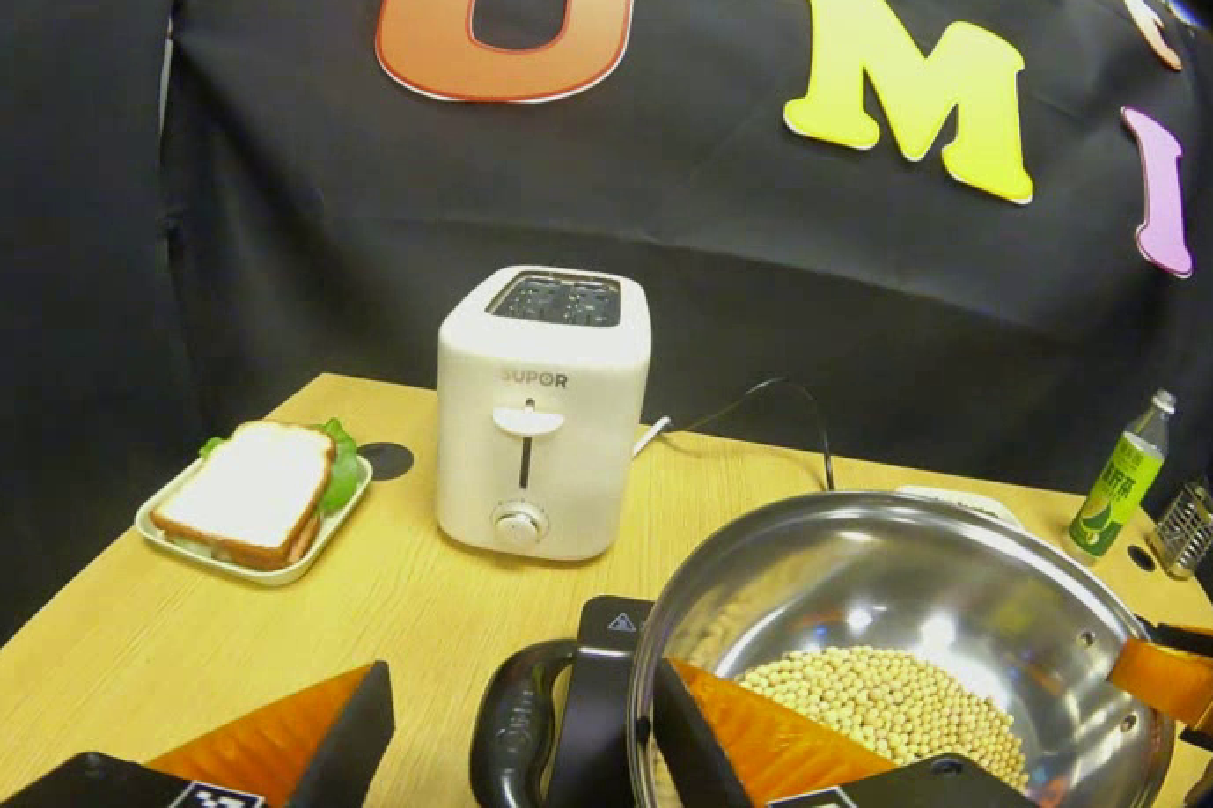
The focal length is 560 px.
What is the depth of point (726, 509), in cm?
41.6
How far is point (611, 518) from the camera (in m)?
0.331
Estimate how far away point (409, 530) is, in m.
0.355
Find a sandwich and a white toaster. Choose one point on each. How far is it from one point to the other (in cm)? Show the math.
Sandwich: pixel (240, 509), depth ~ 29.8 cm
White toaster: pixel (544, 337), depth ~ 28.3 cm
Offset in the image plane ~ 21.1 cm
Depth offset = 29.8 - 28.3 = 1.5 cm
Total distance = sqrt(offset in the image plane**2 + depth offset**2) = sqrt(21.1**2 + 1.5**2) = 21.2 cm
